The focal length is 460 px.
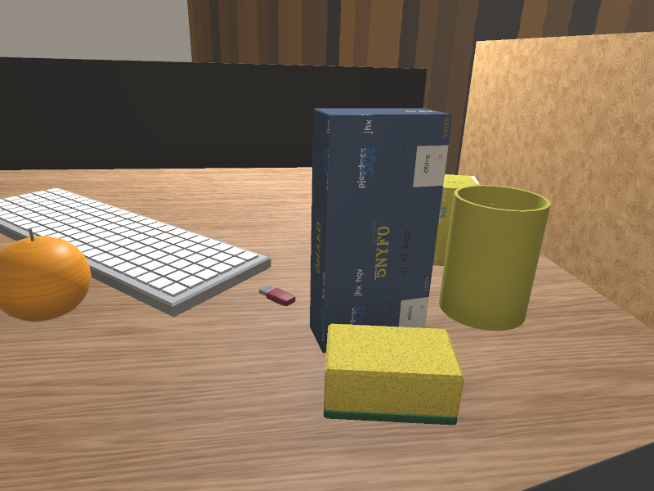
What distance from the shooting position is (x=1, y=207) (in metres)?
0.613

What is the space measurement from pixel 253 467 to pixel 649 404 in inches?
10.66

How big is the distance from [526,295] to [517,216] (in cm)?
8.0

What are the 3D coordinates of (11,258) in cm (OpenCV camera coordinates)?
(-24.7, 1.0, 35.8)

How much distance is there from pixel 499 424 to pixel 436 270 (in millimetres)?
230

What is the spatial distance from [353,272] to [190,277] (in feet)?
0.588

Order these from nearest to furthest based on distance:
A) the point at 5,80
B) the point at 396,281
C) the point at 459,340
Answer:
the point at 396,281 < the point at 459,340 < the point at 5,80

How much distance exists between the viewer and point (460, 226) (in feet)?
1.263

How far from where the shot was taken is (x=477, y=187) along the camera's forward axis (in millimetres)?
424

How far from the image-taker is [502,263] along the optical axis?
372 millimetres

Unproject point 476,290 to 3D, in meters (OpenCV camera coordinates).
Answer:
(0.127, 0.039, 0.388)

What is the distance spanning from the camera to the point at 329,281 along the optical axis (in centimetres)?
33.6

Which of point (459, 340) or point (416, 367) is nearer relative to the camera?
point (416, 367)

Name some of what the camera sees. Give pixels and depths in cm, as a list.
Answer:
- plug [277, 295]: 42.9 cm
- keyboard [133, 249]: 49.5 cm
- sponge [391, 375]: 28.0 cm
- mug [492, 255]: 37.2 cm

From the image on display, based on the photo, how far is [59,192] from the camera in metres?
0.681

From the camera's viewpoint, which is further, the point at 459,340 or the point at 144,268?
the point at 144,268

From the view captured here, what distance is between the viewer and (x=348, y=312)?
35.1 cm

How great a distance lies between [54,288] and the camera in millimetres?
364
